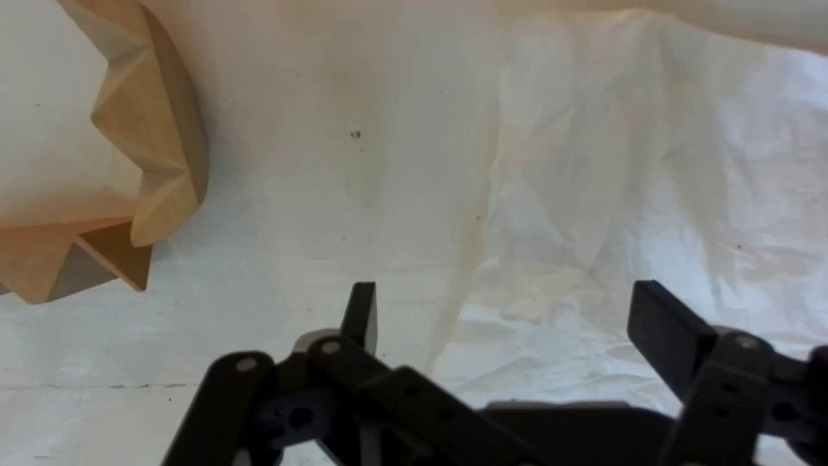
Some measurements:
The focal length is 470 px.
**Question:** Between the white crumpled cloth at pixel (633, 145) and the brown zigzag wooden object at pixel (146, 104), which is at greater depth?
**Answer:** white crumpled cloth

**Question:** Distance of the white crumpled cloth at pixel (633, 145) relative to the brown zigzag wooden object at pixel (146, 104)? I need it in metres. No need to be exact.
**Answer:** 0.16

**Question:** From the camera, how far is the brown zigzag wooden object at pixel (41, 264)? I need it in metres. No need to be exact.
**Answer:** 0.14

